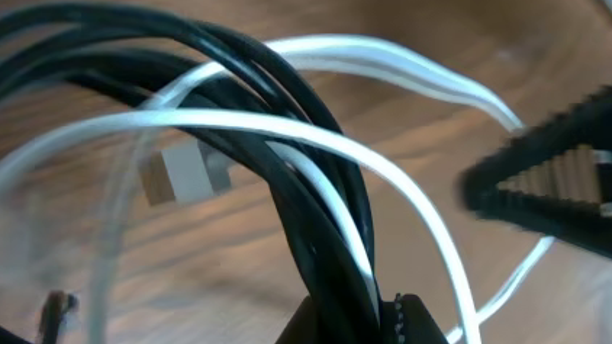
the surface at (260, 263) camera distance ... 269mm
measured distance the surface at (157, 214) to the surface at (237, 185) ... 44mm
point-to-point distance the surface at (604, 246)–the surface at (237, 279) ... 180mm
